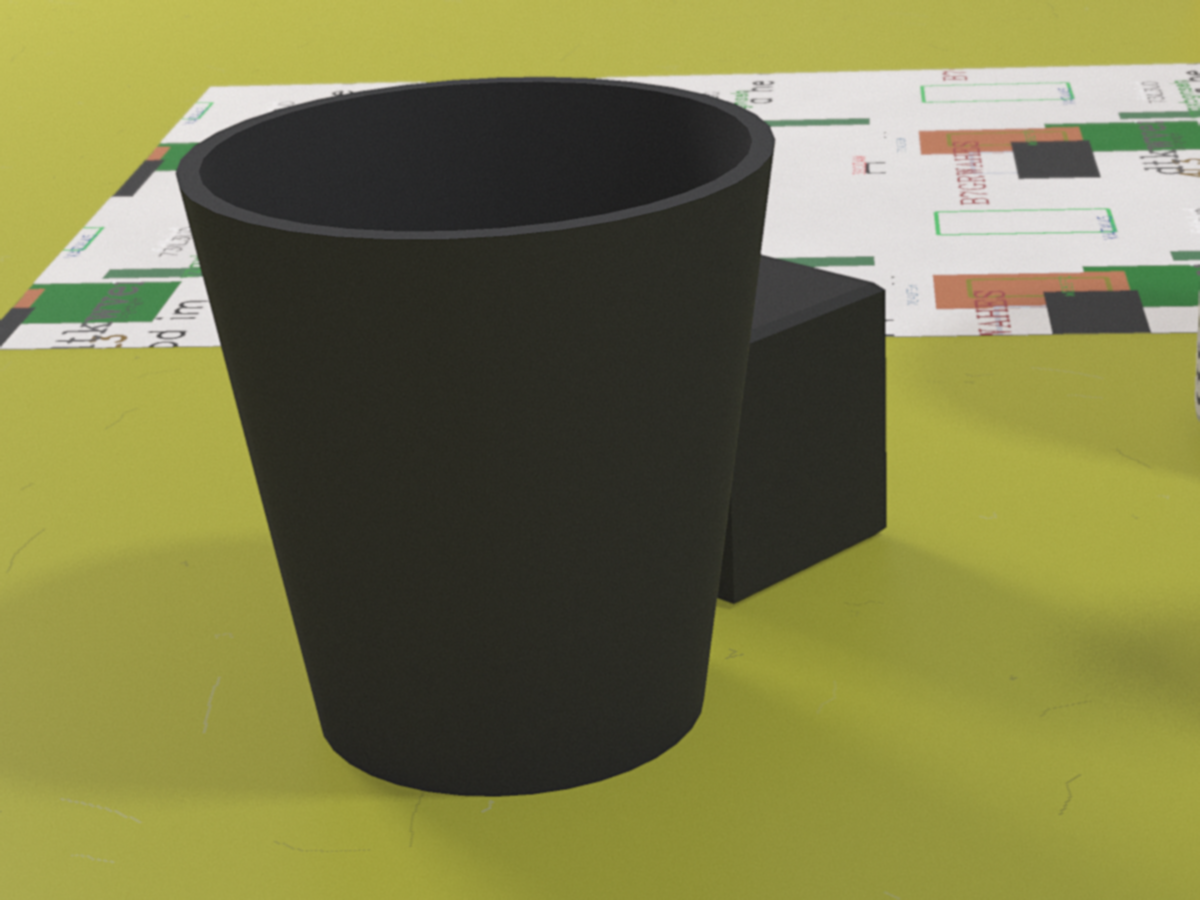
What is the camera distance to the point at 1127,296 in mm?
518

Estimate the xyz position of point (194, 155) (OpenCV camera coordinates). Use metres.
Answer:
(-0.053, -0.038, 0.343)

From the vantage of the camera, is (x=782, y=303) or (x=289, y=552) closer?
(x=289, y=552)

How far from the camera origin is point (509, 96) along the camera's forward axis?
37.3cm

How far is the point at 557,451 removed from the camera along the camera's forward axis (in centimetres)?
32.0

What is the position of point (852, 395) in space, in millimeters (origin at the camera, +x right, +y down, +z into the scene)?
(39, -8, 402)

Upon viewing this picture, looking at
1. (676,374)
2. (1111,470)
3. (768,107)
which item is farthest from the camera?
(768,107)

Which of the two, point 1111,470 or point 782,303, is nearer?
point 782,303

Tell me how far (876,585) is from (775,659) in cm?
2.9

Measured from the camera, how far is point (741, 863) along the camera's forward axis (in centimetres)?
32.6

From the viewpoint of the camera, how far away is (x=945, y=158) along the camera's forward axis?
61.6 centimetres

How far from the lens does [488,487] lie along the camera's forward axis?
1.053ft

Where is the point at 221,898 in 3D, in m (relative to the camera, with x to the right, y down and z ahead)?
(-0.047, 0.055, 0.324)

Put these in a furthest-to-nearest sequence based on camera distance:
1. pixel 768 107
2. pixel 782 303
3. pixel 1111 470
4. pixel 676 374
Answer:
pixel 768 107
pixel 1111 470
pixel 782 303
pixel 676 374

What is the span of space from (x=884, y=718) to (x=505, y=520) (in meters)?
0.07

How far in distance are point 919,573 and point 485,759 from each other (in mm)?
91

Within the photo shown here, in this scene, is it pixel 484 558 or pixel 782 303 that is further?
pixel 782 303

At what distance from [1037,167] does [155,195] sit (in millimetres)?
205

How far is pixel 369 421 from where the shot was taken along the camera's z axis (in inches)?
12.55

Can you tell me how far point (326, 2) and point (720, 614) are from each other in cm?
46.0

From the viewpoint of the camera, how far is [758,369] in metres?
0.39

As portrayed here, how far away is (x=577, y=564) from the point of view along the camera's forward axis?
329 millimetres

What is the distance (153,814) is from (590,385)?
8.4 cm
